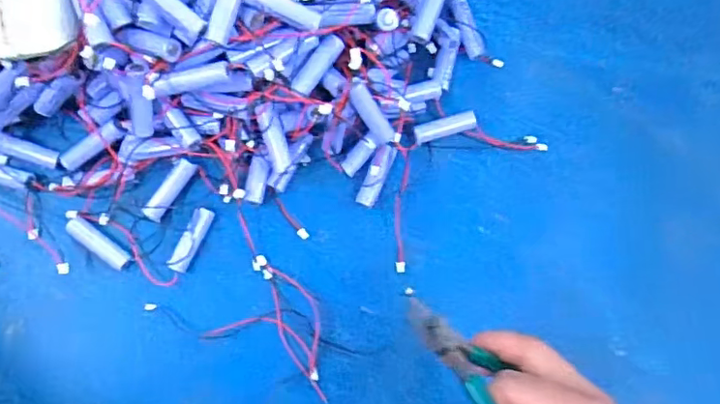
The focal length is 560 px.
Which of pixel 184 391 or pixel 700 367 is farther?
pixel 700 367

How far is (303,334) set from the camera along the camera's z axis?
41.1cm

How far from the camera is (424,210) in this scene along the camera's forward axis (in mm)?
431

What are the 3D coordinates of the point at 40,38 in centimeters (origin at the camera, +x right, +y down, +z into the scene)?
(-19.2, -9.9, 33.5)

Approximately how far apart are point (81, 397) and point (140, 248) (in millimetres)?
115

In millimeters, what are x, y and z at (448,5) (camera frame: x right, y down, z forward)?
(71, -158, 447)

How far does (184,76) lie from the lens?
0.355 meters

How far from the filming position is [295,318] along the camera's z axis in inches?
16.26

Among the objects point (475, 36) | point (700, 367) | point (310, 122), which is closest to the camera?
point (310, 122)

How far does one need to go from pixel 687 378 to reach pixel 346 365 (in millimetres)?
474

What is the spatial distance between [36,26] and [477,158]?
314 mm

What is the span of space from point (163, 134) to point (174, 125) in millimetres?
10

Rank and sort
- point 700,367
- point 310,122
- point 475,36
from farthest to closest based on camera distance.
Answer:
point 700,367, point 475,36, point 310,122

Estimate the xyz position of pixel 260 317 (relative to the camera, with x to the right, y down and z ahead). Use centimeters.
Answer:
(-7.4, 8.6, 41.3)

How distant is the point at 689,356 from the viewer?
65.4 centimetres

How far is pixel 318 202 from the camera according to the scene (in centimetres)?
42.4

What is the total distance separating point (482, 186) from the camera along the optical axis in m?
0.441

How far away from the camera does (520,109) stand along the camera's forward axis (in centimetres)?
45.1

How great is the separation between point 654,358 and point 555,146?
395 millimetres

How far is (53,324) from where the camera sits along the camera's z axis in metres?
0.404

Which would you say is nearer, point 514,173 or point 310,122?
point 310,122

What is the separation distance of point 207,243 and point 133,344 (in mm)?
91

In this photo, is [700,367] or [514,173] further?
[700,367]
